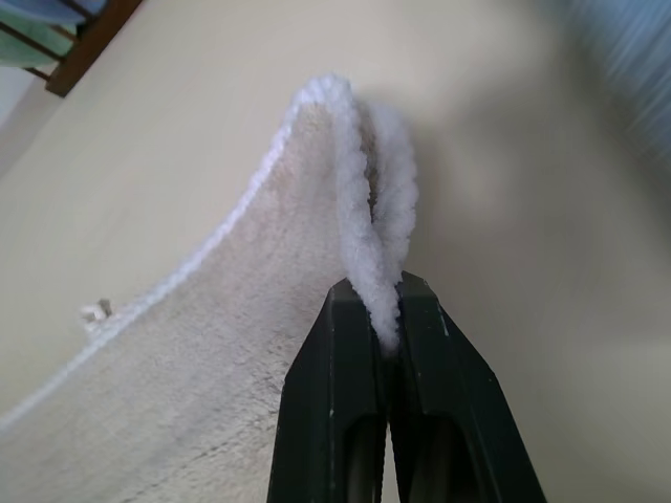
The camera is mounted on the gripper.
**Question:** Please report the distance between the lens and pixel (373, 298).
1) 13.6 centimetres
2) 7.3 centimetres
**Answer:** 2) 7.3 centimetres

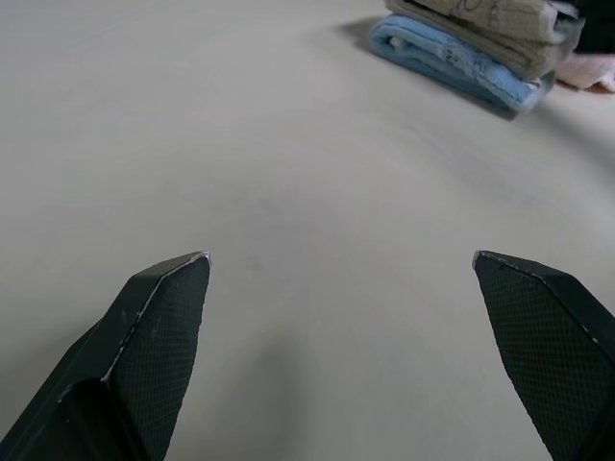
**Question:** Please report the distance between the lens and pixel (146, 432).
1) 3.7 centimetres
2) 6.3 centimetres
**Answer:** 2) 6.3 centimetres

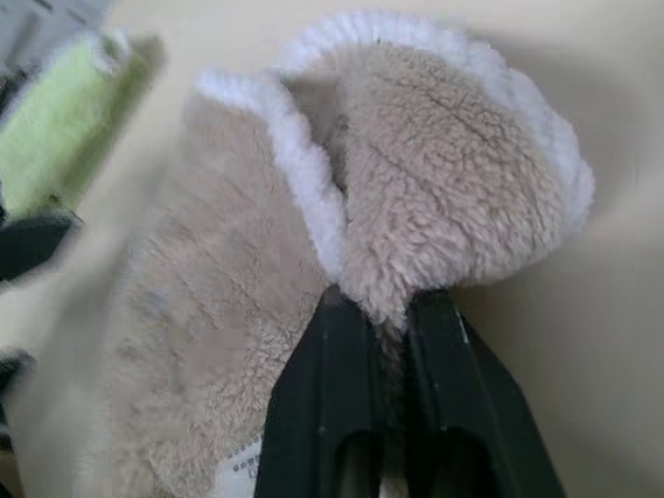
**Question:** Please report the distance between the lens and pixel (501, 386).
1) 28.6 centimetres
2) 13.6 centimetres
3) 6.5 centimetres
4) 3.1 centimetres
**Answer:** 3) 6.5 centimetres

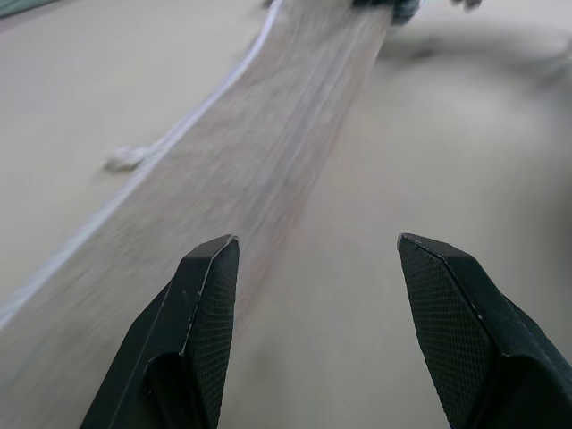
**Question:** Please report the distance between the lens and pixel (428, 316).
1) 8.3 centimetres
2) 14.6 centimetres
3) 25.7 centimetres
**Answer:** 1) 8.3 centimetres

